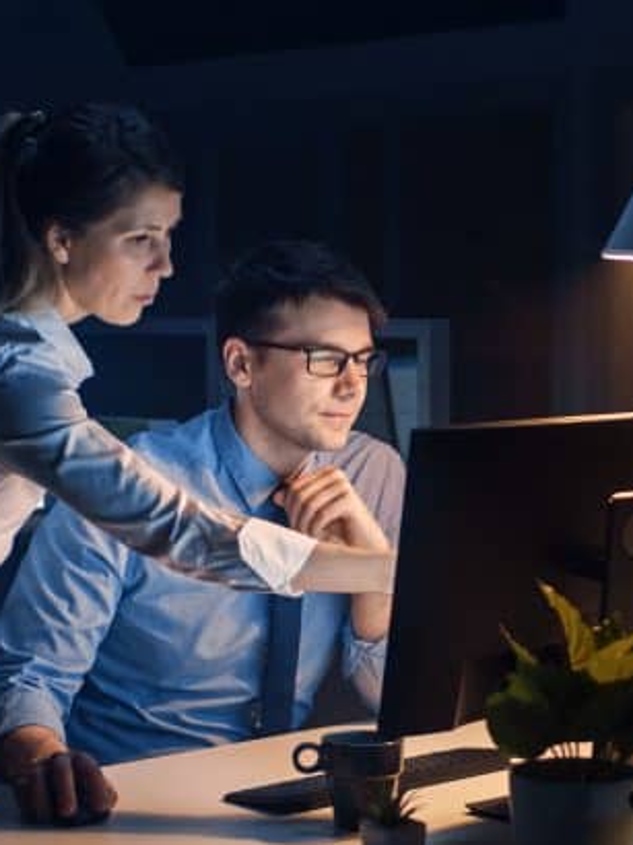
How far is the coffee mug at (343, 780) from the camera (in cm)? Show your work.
Edges: (291, 762), (403, 762)
Physical span ≈ 10.6 cm
Span in pixels = 403 − 291 = 112 px
Focal length ≈ 2640 px
Distance from the camera = focal length × physical span ÷ span in pixels = 2640 × 10.6 ÷ 112 = 249.9 cm
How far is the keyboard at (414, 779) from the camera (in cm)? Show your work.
Edges: (238, 807), (500, 755)
Physical span ≈ 27.4 cm
Span in pixels = √((500 − 238)² + (807 − 755)²) = 267 px
Distance from the camera = focal length × physical span ÷ span in pixels = 2640 × 27.4 ÷ 267 = 270.9 cm
